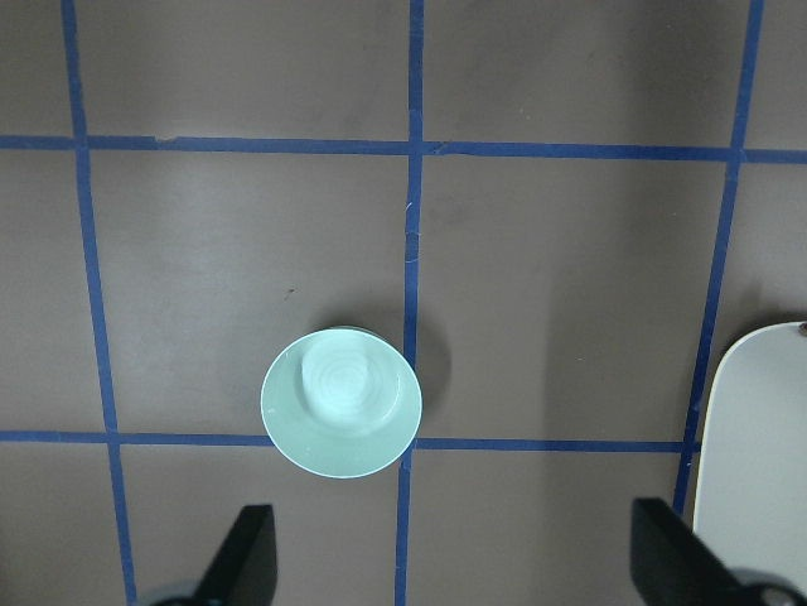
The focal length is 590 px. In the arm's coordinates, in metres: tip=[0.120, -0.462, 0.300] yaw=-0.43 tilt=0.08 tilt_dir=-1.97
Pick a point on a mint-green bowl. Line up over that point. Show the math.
Mint-green bowl: pixel (341, 394)
Where the gripper would land: (420, 304)
Error right in the image ≈ -0.066 m
Error up in the image ≈ -0.073 m
Image right, in the arm's axes = (cos(yaw), sin(yaw)) = (cos(-0.43), sin(-0.43)) = (0.909, -0.417)
Image up, in the arm's axes = (-sin(yaw), cos(yaw)) = (0.417, 0.909)
Move = error right × image right + error up × image up = -0.066 × (0.909, -0.417) + (-0.073) × (0.417, 0.909) = (-0.090, -0.039) m
New position = tip + move = (0.120, -0.462) + (-0.090, -0.039) = (0.030, -0.501) m
Distance to move = √((-0.090)² + (-0.039)²) = 0.098 m
Lined up already (within 0.02 m)? 0.098 ≥ 0.02, so no
